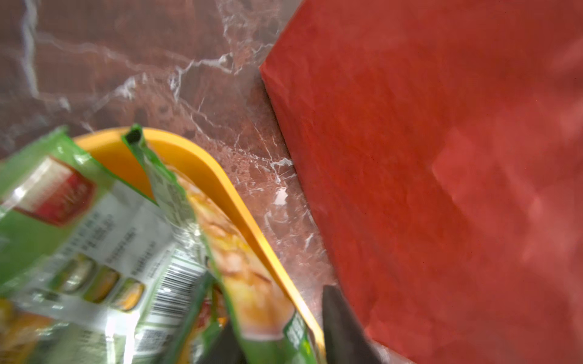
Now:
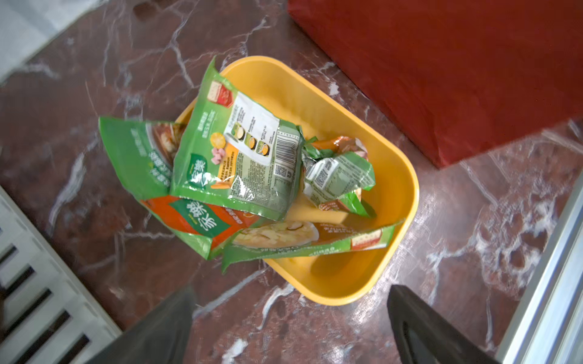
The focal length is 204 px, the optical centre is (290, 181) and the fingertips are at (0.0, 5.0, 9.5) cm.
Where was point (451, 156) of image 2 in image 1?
[378, 338]
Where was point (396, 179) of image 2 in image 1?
out of view
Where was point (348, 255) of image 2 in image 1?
out of view
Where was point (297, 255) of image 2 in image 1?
out of view
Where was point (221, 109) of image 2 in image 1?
[40, 231]
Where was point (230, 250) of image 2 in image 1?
out of view
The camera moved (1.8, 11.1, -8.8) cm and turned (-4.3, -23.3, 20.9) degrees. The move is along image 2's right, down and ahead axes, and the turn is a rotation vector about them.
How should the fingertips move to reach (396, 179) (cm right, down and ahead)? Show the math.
Same point in image 1: out of view, so can't triangulate
Estimated depth ≈ 22.8 cm
Right of the camera = (x - centre x) * depth / focal length = (396 - 290) * 22.8 / 204 = 11.8 cm
Down from the camera = (y - centre y) * depth / focal length = (179 - 181) * 22.8 / 204 = -0.2 cm
From the fingertips = (right, down, depth) - fingertips = (11.8, -0.2, 22.8) - (0.0, 5.0, 9.5) = (11.8, -5.2, 13.3) cm
Between the fingers? no
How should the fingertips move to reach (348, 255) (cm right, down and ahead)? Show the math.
Same point in image 1: out of view, so can't triangulate
Estimated depth ≈ 24.0 cm
Right of the camera ≈ 6.9 cm
Down from the camera ≈ 8.2 cm
From the fingertips = (right, down, depth) - fingertips = (6.9, 8.2, 24.0) - (0.0, 5.0, 9.5) = (6.9, 3.2, 14.5) cm
Between the fingers? no
